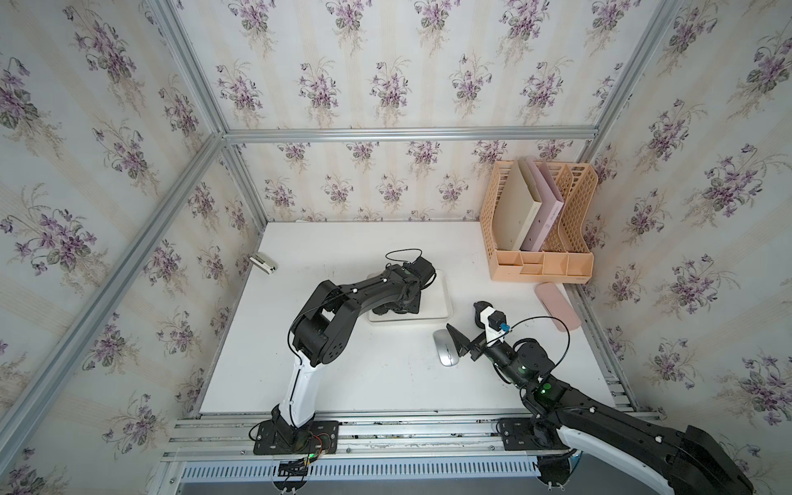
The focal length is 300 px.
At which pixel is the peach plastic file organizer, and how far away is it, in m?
(565, 255), 1.015 m
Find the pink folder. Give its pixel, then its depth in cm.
(550, 207), 88.2 cm
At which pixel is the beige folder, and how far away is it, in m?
(516, 206), 1.018 m
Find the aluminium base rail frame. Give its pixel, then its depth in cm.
(453, 453), 72.6 cm
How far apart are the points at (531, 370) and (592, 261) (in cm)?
60.6
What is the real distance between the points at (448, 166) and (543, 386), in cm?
76.0
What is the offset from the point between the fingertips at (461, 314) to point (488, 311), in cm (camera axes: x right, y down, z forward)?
3.8, -2.9, -10.3
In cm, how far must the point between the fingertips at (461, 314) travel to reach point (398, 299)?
18.1
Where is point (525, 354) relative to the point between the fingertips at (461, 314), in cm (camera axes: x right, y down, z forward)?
9.5, 4.5, -16.1
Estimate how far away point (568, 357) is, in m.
0.545
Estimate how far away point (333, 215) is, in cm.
124.0
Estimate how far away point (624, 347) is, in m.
0.900
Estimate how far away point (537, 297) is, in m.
1.006
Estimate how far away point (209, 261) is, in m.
0.926
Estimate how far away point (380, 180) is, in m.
1.139
